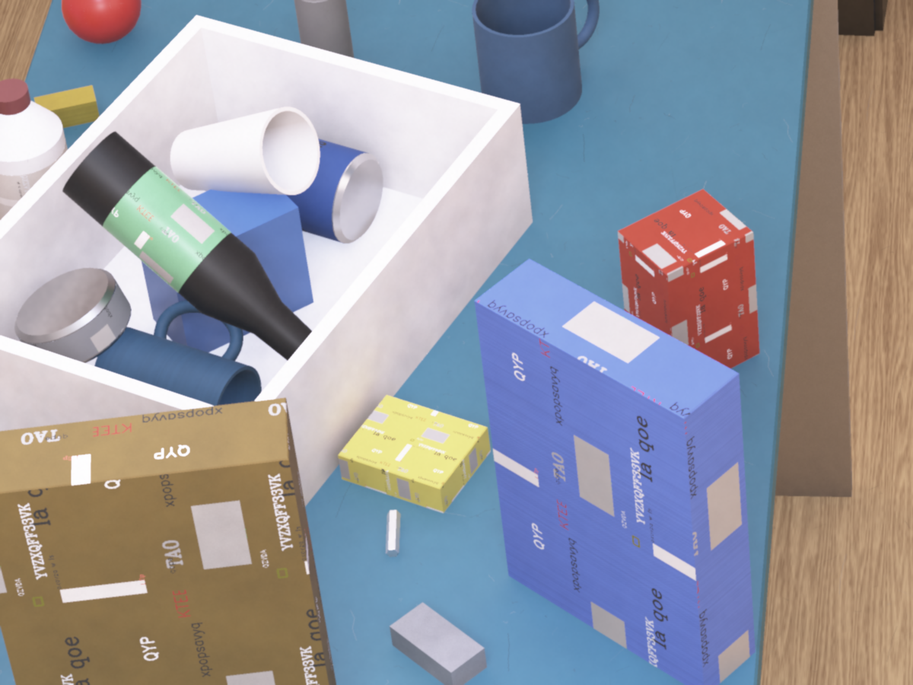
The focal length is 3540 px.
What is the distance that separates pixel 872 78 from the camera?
4.169 metres

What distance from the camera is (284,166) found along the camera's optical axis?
2.730 metres

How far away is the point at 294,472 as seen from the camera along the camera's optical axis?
226.6 centimetres

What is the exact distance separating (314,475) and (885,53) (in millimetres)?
1762

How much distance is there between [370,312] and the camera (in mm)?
2617

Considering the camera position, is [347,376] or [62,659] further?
[347,376]

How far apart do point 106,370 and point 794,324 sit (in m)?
1.042

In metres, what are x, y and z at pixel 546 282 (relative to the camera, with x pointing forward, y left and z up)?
(2.365, -0.060, 0.040)

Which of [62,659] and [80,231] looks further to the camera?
[80,231]

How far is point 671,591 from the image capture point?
2385 mm

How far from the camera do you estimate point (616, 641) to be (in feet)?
8.124

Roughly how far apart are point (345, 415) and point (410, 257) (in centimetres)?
12.9

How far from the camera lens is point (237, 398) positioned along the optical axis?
2676mm

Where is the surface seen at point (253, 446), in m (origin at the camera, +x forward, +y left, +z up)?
(2.241, 0.128, -0.066)

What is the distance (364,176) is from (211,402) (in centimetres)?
27.5

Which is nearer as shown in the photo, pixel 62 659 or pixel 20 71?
pixel 62 659

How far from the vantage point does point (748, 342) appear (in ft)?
8.753
